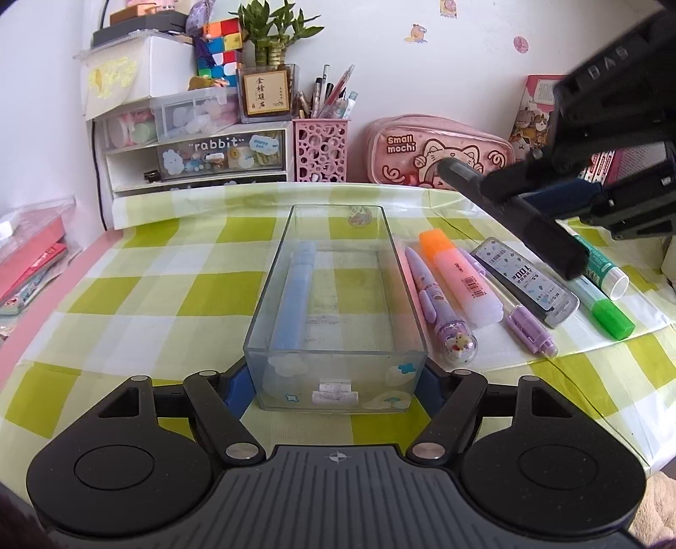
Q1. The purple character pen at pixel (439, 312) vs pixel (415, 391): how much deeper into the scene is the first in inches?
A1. 2

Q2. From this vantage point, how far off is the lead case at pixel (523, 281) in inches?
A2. 9

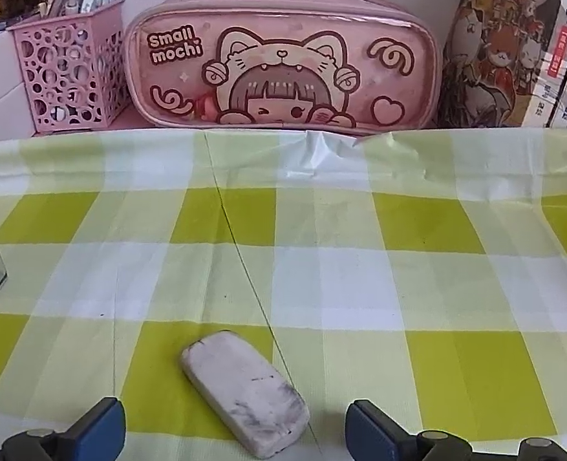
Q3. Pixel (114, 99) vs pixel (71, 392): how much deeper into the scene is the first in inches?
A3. 9

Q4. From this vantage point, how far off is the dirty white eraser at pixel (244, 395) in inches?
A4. 6

